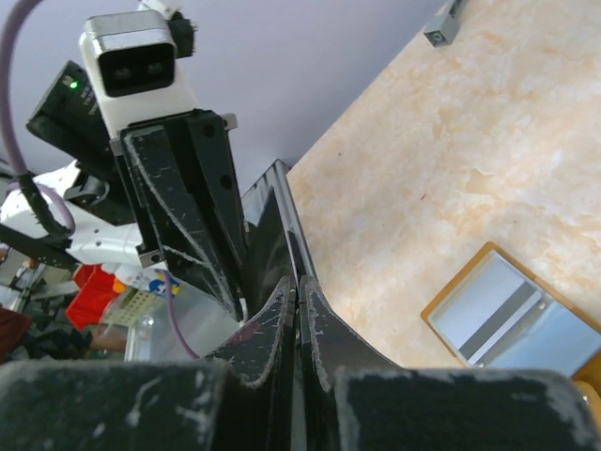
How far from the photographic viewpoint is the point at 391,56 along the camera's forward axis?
72.0 centimetres

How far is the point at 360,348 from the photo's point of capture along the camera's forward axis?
3.26 inches

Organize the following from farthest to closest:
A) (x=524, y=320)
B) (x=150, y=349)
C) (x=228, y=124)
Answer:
(x=150, y=349) → (x=524, y=320) → (x=228, y=124)

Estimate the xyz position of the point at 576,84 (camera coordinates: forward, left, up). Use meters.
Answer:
(0.402, -0.279, 0.143)

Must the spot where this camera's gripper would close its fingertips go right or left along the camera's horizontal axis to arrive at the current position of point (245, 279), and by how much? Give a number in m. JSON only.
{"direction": "left", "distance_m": 0.031}

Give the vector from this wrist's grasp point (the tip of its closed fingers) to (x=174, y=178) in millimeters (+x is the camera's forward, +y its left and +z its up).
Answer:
(85, 72, 48)

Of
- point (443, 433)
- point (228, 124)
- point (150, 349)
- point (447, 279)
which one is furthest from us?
point (150, 349)

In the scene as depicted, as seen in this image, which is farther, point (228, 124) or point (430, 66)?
point (430, 66)

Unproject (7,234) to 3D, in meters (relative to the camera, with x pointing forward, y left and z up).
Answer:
(0.506, 0.362, -0.011)

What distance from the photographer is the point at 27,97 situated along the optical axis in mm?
651

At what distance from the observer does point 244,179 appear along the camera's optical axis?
0.843 m

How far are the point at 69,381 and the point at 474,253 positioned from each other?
1.386 ft

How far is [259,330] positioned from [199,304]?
0.738m

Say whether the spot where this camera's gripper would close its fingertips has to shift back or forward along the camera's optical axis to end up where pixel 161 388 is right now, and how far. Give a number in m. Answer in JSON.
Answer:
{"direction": "back", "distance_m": 0.117}

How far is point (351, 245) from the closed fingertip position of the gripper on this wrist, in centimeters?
40.8

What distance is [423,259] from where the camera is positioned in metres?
0.452

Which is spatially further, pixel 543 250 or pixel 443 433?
pixel 543 250

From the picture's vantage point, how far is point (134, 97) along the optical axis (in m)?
0.237

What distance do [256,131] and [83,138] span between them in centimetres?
49.5

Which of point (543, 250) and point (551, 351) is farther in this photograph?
point (543, 250)

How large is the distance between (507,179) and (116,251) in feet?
1.562

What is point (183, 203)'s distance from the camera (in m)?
0.234

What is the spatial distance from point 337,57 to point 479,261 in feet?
1.540

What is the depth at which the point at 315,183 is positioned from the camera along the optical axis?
685 mm

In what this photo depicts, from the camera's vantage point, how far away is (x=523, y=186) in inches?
15.62

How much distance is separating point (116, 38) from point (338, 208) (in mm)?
433

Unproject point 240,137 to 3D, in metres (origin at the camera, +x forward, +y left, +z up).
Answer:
(0.777, 0.113, 0.167)
